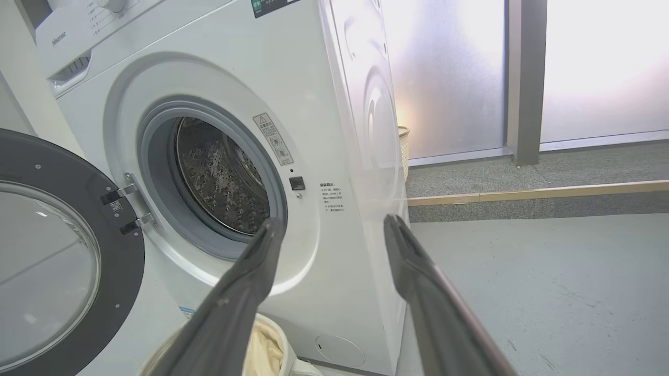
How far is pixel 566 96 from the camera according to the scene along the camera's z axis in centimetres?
102.9

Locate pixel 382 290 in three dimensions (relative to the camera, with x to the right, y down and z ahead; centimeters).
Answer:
(9.2, 19.0, 46.4)

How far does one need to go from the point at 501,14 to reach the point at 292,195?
118.4cm

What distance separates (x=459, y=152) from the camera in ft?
4.25

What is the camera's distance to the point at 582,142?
105.2 centimetres

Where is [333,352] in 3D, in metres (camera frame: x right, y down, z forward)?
(0.003, 0.360, 0.549)

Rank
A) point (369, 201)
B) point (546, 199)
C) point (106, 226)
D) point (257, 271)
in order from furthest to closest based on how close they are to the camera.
point (546, 199), point (106, 226), point (369, 201), point (257, 271)

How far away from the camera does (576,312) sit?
58.6 centimetres

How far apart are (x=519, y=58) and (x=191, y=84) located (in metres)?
1.13

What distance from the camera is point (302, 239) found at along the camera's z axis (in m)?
0.46

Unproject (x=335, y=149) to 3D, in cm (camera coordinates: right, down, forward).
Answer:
(0.5, -4.8, 34.5)

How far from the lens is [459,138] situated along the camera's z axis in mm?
1266

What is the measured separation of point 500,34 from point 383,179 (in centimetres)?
100.0

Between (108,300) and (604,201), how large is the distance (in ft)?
4.71

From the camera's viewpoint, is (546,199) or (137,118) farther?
(546,199)

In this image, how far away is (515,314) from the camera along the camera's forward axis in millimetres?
624

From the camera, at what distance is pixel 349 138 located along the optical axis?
1.143 ft

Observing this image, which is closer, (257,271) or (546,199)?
(257,271)

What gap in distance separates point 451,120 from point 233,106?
3.738 feet

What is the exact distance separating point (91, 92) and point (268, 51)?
387 mm

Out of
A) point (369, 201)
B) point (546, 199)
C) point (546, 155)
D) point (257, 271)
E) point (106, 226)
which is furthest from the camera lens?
point (546, 155)

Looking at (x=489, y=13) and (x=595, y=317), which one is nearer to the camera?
(x=595, y=317)

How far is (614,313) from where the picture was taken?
1.826ft
